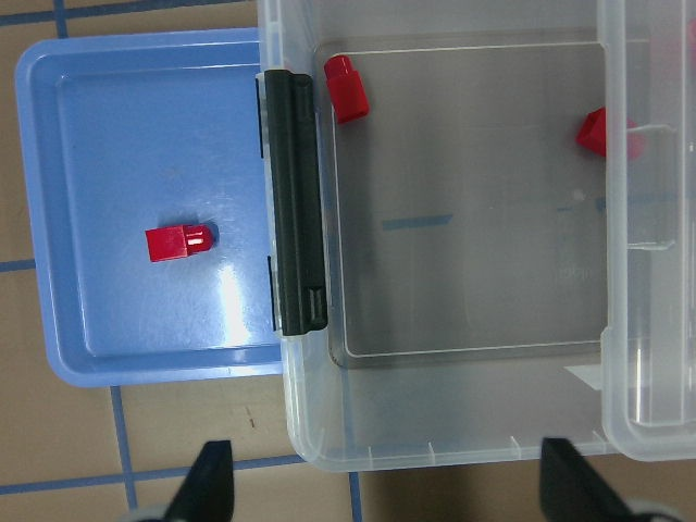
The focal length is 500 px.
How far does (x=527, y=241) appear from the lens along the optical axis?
0.520m

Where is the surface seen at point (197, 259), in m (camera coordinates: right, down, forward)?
(-0.156, -0.004, 0.514)

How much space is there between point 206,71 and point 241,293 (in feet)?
0.731

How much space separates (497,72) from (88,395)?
1.747 ft

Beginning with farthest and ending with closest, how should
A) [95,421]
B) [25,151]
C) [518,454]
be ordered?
[95,421] > [25,151] > [518,454]

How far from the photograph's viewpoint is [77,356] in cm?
50.9

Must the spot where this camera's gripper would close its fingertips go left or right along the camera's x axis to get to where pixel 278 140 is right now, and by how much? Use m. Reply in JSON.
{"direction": "left", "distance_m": 0.060}

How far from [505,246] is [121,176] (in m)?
0.395

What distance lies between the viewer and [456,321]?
0.526 meters

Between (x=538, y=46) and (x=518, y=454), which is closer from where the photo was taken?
(x=518, y=454)

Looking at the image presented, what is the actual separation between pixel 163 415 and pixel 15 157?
0.985 feet

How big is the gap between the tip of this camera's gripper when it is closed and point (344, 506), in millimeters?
434

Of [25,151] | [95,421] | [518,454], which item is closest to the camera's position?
[518,454]

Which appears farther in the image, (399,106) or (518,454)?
(399,106)

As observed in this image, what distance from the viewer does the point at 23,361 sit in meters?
0.518

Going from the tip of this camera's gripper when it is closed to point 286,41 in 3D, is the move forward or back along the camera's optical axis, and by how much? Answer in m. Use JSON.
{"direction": "forward", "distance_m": 0.187}

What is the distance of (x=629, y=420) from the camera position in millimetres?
364

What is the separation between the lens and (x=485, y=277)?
0.522 metres

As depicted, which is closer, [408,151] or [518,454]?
[518,454]

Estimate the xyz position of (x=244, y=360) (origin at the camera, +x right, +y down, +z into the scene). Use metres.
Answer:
(-0.108, 0.099, 0.512)

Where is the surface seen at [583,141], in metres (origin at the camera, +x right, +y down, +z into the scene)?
(0.232, -0.121, 0.503)

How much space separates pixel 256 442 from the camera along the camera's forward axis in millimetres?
535

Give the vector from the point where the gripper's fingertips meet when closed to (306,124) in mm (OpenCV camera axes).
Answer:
(-43, -151, 181)

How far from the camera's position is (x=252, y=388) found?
1.734 feet

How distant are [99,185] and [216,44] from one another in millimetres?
182

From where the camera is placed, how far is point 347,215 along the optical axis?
0.512m

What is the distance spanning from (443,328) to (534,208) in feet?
0.510
